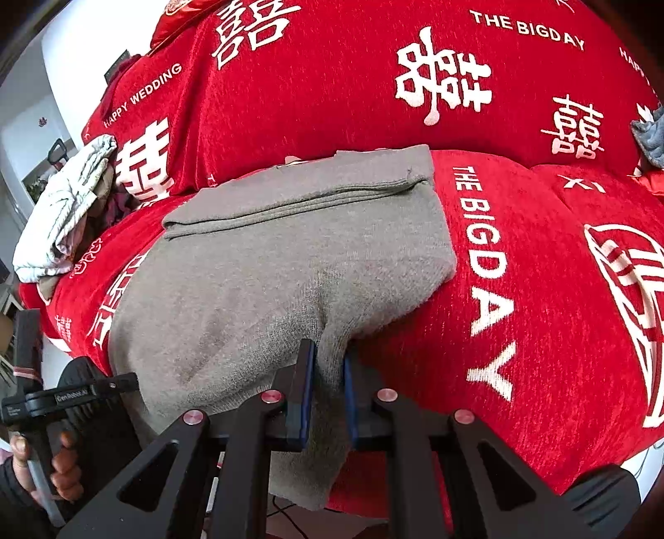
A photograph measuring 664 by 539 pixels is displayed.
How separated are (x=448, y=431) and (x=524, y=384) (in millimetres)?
104

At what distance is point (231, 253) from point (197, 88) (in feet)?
1.82

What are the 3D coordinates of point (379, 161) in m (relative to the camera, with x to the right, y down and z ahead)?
(0.077, -0.172, 0.326)

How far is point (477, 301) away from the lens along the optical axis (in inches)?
6.15

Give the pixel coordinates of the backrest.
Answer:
(415, 62)

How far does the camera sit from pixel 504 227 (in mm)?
195

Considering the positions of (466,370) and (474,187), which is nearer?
(466,370)

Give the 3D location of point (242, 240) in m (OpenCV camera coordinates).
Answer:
(-0.093, -0.048, 0.275)

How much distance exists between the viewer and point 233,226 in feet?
0.98

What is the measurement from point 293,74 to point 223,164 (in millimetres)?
288

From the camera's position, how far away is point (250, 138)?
0.49m

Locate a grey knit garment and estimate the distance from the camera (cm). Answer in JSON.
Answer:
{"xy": [299, 257], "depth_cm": 22.5}

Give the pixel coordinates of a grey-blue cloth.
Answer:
(650, 137)

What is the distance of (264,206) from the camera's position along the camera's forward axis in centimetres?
28.5

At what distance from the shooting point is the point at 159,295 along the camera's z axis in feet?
0.84

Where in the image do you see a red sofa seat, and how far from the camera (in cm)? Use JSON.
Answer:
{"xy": [539, 270], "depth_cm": 15.4}

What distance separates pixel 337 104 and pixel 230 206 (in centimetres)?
28.7

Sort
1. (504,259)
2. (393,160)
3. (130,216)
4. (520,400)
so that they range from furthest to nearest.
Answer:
(130,216), (393,160), (504,259), (520,400)

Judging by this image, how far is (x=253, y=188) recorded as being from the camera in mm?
382

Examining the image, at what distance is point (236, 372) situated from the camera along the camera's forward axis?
6.29 inches

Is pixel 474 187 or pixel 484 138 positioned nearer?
pixel 474 187
